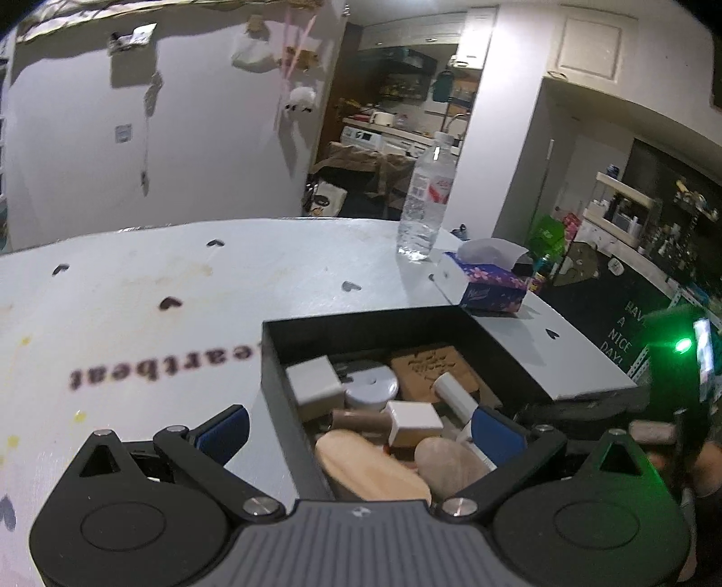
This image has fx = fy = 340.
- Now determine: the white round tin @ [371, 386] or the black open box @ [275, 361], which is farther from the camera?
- The farther one is the white round tin.
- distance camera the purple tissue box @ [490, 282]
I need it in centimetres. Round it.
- It's about 44 cm away.
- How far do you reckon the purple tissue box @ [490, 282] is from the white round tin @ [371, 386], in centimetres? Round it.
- I'd say 26 cm.
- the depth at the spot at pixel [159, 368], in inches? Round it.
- It's roughly 10 in from the lens.
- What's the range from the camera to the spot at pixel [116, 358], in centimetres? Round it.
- Roughly 25 cm.
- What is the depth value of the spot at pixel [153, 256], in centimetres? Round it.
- Looks like 41 cm.
